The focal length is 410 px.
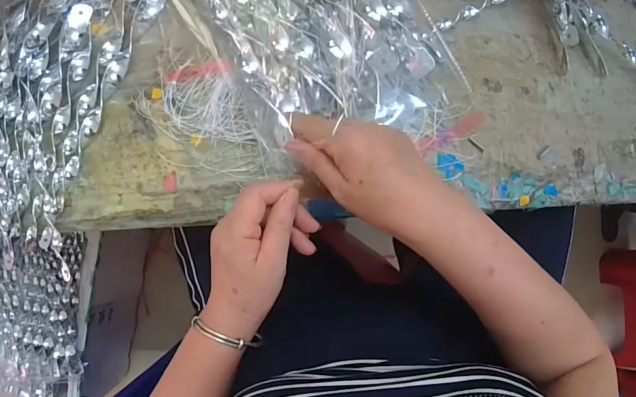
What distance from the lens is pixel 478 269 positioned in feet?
0.858

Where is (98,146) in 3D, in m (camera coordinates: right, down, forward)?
(-0.210, -0.054, 0.349)

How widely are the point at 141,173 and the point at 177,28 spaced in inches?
5.96

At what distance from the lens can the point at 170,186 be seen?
1.155 ft

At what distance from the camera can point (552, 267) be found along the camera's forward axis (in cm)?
41.5

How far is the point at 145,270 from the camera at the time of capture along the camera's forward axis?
3.134 ft

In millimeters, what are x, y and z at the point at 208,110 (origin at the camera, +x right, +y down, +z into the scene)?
(-98, -81, 354)

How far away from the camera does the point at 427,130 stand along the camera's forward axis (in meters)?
0.362

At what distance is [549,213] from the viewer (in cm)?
42.2

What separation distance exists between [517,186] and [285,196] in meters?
0.231

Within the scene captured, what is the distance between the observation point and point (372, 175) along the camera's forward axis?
27.0 centimetres

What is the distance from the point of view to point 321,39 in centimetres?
33.8

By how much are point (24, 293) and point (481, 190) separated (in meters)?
0.770

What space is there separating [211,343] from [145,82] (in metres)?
0.251

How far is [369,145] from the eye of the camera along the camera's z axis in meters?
0.274

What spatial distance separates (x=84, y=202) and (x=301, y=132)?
21.9cm

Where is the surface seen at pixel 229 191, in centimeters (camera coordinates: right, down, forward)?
(-7.7, -0.6, 34.7)

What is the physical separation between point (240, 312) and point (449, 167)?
224 millimetres
